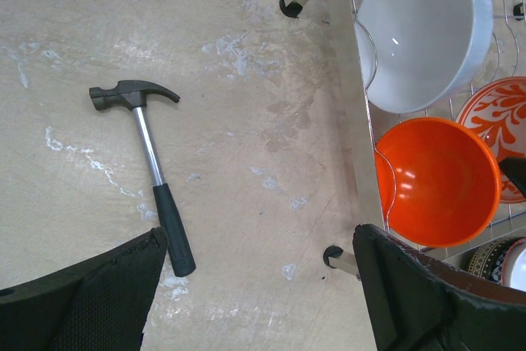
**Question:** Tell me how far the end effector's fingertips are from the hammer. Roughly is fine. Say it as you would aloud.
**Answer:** Seventeen centimetres.

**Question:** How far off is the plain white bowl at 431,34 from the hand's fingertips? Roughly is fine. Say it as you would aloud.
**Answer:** Twenty-one centimetres.

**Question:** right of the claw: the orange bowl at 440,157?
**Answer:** Yes.

